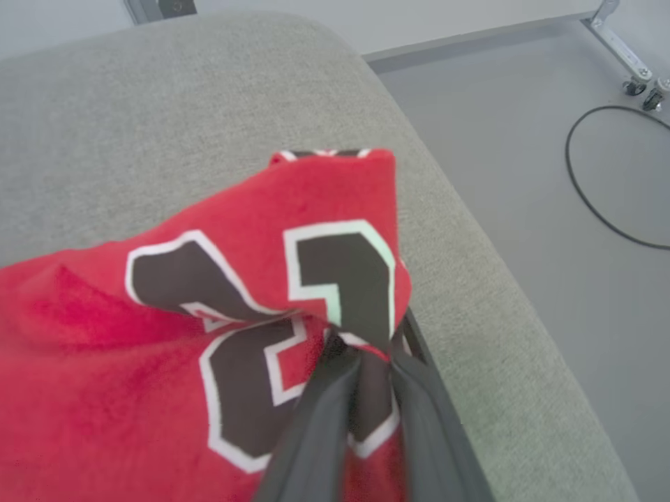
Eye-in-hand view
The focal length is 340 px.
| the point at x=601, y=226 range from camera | 558 millimeters |
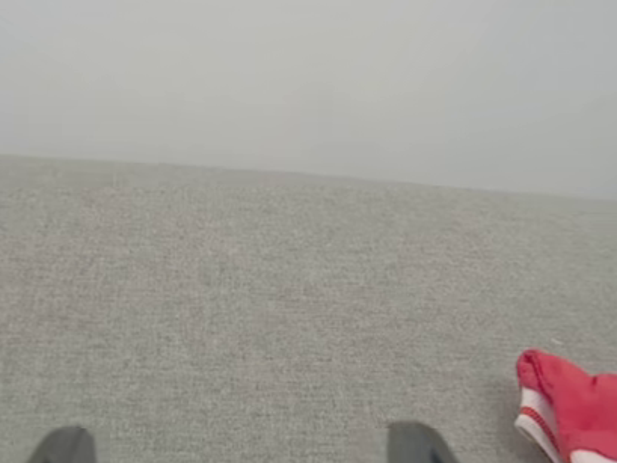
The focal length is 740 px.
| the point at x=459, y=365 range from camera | 269 millimeters |
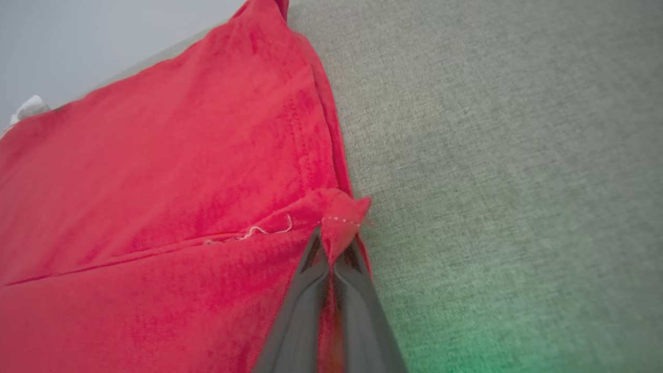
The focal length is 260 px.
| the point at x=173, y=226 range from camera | 119 millimeters |
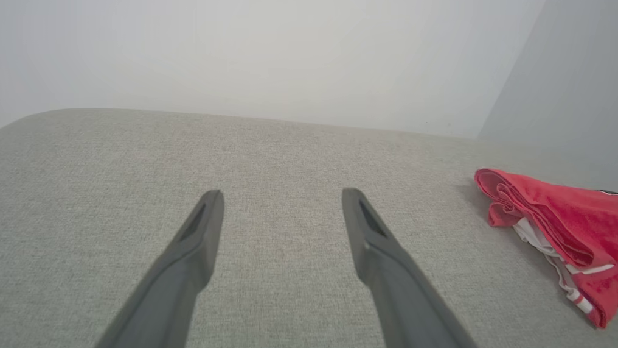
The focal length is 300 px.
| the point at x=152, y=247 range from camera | 231 millimeters |
